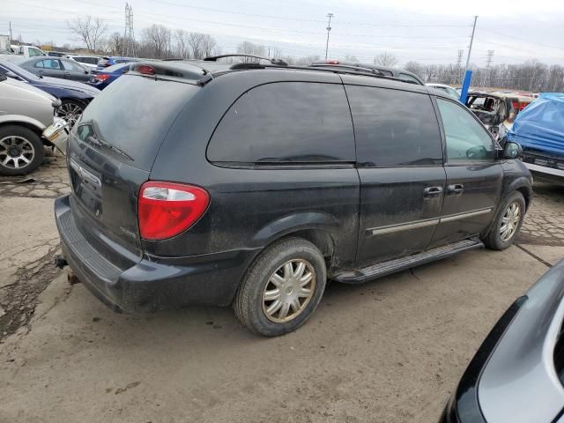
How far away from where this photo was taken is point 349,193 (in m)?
2.99

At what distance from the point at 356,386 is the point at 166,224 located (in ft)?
4.87

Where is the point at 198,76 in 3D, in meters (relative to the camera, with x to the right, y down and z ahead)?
(-0.50, -0.80, 2.59)

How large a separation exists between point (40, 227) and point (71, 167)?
195 cm

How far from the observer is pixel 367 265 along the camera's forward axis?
343cm

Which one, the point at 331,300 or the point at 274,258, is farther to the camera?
the point at 331,300

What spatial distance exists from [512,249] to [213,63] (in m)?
4.04

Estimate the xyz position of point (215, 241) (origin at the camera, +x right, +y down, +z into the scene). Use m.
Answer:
(-0.38, 0.17, 2.49)

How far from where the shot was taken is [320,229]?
2945 millimetres

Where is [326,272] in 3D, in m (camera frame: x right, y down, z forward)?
(0.33, 0.45, 3.20)

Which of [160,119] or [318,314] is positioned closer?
[160,119]

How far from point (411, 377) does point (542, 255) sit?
3.17m

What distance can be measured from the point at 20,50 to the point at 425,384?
4207 cm

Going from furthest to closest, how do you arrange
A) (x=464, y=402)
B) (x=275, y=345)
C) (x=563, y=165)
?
(x=563, y=165) → (x=275, y=345) → (x=464, y=402)

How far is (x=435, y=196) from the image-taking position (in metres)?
3.57

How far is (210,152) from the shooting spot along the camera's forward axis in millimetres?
2434

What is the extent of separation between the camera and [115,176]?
2.48 m

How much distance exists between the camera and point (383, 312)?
3.46 m

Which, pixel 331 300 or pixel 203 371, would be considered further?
pixel 331 300

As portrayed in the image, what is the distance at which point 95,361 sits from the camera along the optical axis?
2.69 metres

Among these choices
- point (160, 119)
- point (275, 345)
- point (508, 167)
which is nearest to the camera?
point (160, 119)

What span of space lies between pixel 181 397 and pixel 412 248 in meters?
2.22

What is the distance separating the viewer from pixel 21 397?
238cm
